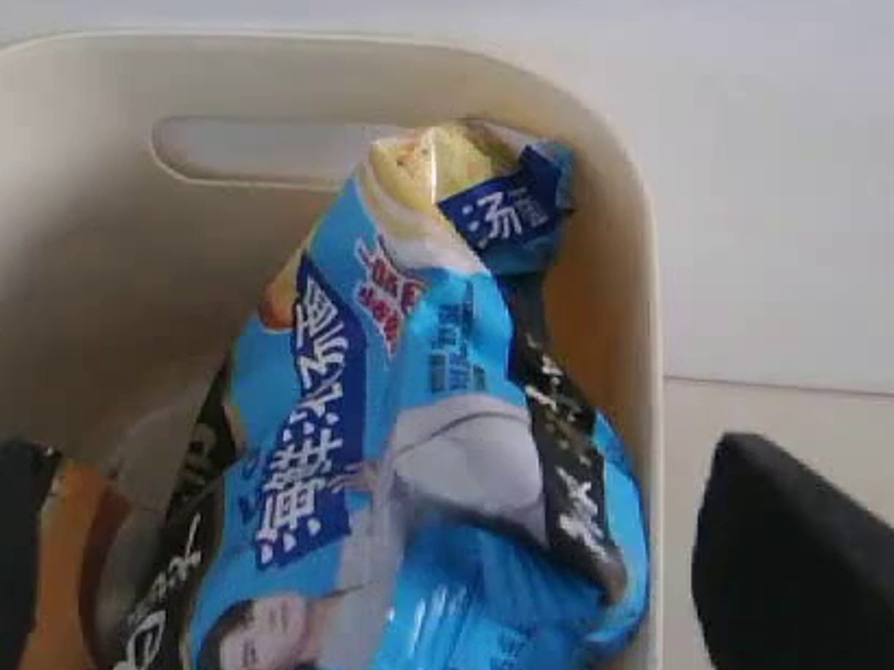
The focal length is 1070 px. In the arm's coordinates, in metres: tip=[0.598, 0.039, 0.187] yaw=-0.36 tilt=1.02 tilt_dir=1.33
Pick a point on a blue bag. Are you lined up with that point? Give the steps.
Blue bag: at (402, 572)
Where the gripper would land if lowered straight down: (420, 624)
Error right in the image: about -0.003 m
Error up in the image: about 0.007 m
Image right, in the arm's axes = (cos(yaw), sin(yaw)) = (cos(-0.36), sin(-0.36)) = (0.936, -0.352)
Image up, in the arm's axes = (-sin(yaw), cos(yaw)) = (0.352, 0.936)
Move = error right * image right + error up * image up = -0.003 * (0.936, -0.352) + 0.007 * (0.352, 0.936) = (0.000, 0.008) m
New position = tip + move = (0.598, 0.039) + (0.000, 0.008) = (0.598, 0.047) m
Distance to move = sqrt(0.000^2 + 0.008^2) = 0.008 m
Lined up (within 0.02 m)? 0.008 < 0.02, so yes
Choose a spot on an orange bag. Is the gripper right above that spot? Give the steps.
Orange bag: at (70, 618)
Where the gripper would land if lowered straight down: (420, 624)
Error right in the image: about -0.084 m
Error up in the image: about 0.025 m
Image right, in the arm's axes = (cos(yaw), sin(yaw)) = (cos(-0.36), sin(-0.36)) = (0.936, -0.352)
Image up, in the arm's axes = (-sin(yaw), cos(yaw)) = (0.352, 0.936)
Move = error right * image right + error up * image up = -0.084 * (0.936, -0.352) + 0.025 * (0.352, 0.936) = (-0.070, 0.053) m
New position = tip + move = (0.598, 0.039) + (-0.070, 0.053) = (0.528, 0.092) m
Distance to move = sqrt((-0.070)^2 + 0.053^2) = 0.088 m
Lined up (within 0.02 m)? 0.088 >= 0.02, so no
